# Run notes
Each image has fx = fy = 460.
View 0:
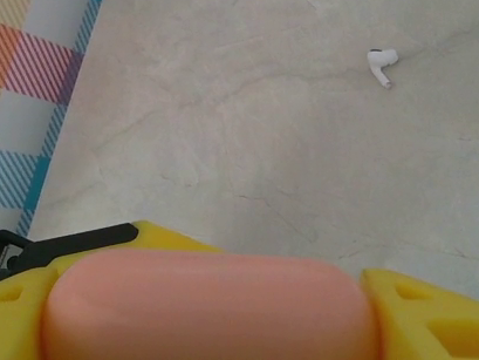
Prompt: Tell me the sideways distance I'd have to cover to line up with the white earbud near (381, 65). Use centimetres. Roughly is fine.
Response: About 14 centimeters right, I think.

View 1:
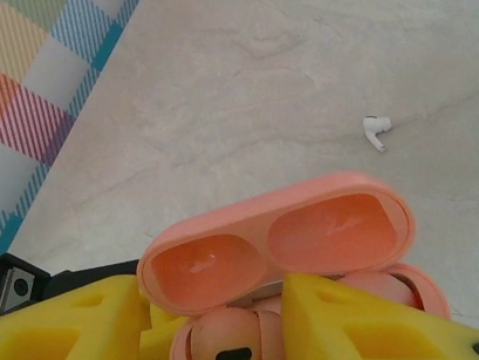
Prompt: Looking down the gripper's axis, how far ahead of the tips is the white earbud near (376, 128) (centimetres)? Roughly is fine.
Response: 29 centimeters along the approach axis.

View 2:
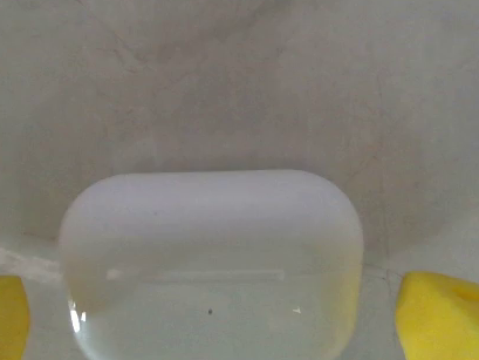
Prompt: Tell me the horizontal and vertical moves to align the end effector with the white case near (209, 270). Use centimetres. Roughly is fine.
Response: Jog 0 centimeters left and 1 centimeter up.

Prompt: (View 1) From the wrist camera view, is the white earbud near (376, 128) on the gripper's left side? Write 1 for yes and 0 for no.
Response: 0

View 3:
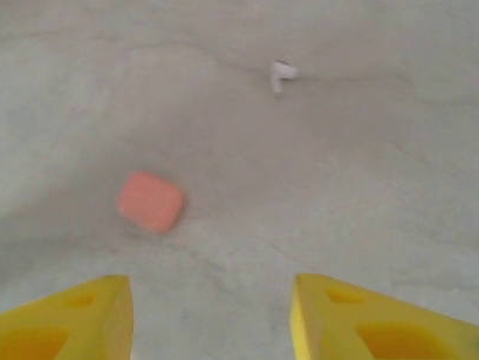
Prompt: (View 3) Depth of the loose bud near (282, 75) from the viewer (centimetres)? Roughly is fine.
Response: Close to 42 centimeters.

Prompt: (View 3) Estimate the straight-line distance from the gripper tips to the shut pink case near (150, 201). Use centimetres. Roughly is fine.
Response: roughly 33 centimeters

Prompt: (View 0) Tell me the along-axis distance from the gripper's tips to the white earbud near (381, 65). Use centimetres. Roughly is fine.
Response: 28 centimeters.

